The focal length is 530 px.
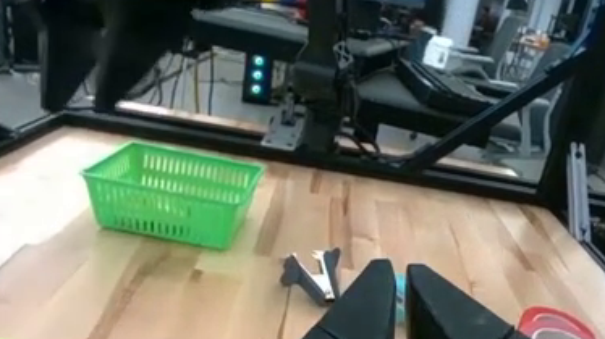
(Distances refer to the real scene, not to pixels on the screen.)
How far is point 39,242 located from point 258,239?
0.591ft

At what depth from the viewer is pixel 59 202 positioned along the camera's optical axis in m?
0.515

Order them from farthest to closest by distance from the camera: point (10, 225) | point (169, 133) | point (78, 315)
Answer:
point (169, 133), point (10, 225), point (78, 315)

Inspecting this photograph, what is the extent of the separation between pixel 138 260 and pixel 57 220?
0.321 ft

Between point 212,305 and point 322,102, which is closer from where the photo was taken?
point 212,305

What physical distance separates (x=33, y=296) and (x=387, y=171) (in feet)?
1.599

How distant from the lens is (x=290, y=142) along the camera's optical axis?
29.77 inches

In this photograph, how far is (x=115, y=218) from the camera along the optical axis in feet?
1.575

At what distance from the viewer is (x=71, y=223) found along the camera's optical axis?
1.588ft

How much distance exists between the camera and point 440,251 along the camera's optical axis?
52.7 cm

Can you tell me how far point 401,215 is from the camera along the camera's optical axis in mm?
590

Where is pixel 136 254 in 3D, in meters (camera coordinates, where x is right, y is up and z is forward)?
(-0.137, -0.071, 0.448)

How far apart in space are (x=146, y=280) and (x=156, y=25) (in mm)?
199

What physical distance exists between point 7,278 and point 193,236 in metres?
0.144

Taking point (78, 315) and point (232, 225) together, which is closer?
point (78, 315)

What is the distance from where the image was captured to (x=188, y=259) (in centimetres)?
45.1

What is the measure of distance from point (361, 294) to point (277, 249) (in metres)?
0.399

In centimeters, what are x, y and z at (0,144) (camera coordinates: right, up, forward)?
(-33.2, 2.7, 61.1)

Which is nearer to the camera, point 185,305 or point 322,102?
point 185,305

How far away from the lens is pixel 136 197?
471 mm

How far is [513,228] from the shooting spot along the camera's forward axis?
0.599 metres

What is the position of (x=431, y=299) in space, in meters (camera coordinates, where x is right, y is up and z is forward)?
(0.021, -0.021, 0.084)

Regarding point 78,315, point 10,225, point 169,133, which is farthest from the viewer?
point 169,133
